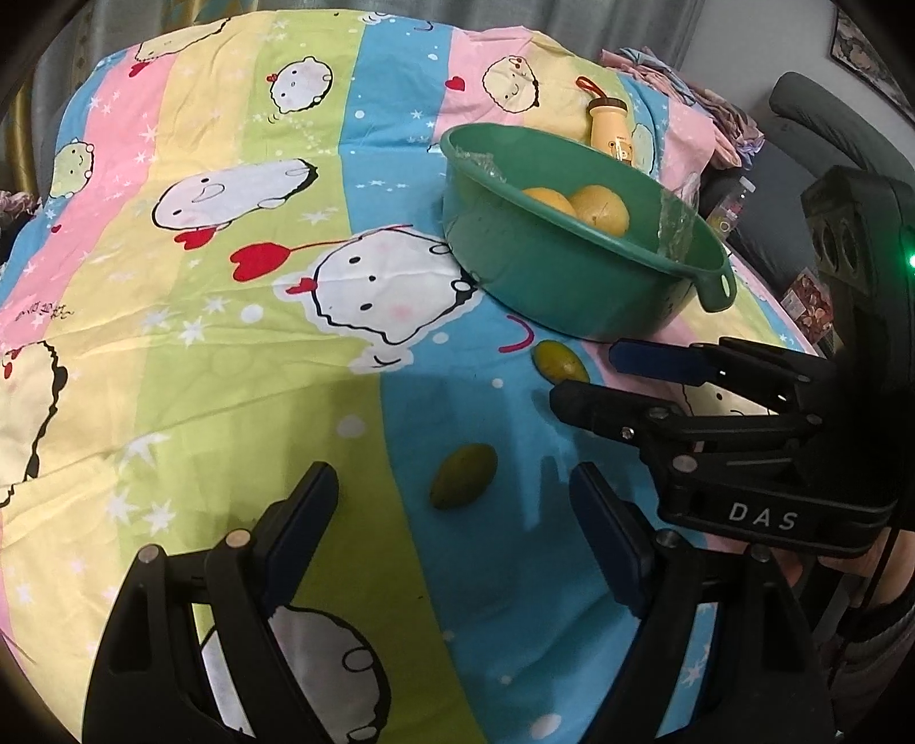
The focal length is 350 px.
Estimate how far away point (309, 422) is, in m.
0.132
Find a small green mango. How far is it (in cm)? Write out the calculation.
Pixel: (465, 474)
Edge pixels: (445, 459), (481, 495)
Size in pixels = √((481 - 445)² + (495 - 459)²) = 51 px
Actual size ≈ 1.9 cm
Distance = focal length × actual size / size in pixels = 350 × 1.9 / 51 = 13.0 cm
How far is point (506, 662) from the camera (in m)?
0.090
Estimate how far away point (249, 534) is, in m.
0.068
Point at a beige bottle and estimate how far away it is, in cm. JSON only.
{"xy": [611, 138], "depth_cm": 39.1}
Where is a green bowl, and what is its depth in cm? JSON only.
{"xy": [586, 283], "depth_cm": 15.4}
